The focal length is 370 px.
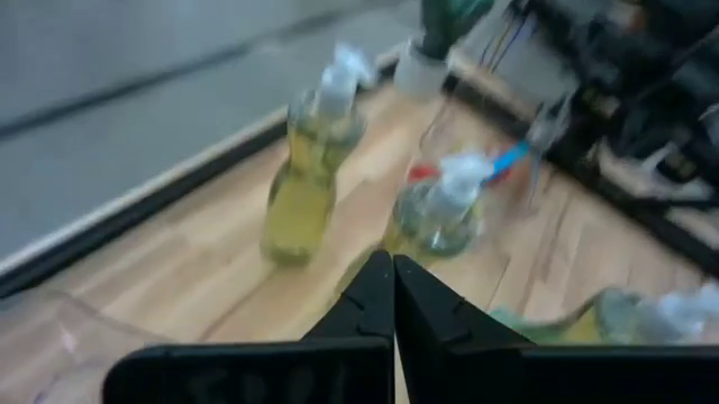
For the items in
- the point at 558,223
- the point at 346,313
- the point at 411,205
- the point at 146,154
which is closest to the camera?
the point at 346,313

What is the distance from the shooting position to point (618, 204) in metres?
0.706

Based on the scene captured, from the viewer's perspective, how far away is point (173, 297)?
37.0 centimetres

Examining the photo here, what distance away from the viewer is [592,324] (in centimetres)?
27.1

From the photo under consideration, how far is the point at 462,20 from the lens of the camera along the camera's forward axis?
1.995 ft

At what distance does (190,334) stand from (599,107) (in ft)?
1.969

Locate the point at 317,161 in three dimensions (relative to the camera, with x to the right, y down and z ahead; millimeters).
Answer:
(-37, -37, 298)

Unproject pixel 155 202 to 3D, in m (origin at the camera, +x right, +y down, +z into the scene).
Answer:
(-0.244, -0.004, 0.425)

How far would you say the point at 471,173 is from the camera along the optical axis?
234 mm

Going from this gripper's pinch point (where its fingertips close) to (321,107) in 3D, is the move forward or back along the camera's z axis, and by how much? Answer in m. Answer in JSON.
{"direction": "forward", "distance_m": 0.160}

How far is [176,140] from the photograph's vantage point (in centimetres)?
156.9

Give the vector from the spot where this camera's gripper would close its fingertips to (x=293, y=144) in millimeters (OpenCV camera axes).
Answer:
(-66, -69, 185)

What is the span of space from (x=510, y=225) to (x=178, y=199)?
48.9 cm

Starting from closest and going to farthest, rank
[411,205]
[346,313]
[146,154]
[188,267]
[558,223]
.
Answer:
[346,313] < [411,205] < [188,267] < [558,223] < [146,154]

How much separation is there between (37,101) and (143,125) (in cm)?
39.5

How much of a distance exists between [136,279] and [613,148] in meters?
0.611

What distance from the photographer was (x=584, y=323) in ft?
0.907

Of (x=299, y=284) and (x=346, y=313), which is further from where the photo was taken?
(x=299, y=284)

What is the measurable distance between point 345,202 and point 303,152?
8.92 inches

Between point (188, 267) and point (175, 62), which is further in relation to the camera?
point (175, 62)

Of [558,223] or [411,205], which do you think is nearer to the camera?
[411,205]

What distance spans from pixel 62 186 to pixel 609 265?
1646 mm

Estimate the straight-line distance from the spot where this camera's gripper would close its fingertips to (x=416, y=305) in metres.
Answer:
0.035

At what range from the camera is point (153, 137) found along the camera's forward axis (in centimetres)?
154.0

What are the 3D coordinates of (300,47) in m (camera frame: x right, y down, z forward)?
(-0.392, -0.997, 2.282)

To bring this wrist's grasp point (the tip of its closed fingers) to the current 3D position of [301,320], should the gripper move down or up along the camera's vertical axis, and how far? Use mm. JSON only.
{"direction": "down", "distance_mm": 106}

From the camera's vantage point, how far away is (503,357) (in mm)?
41
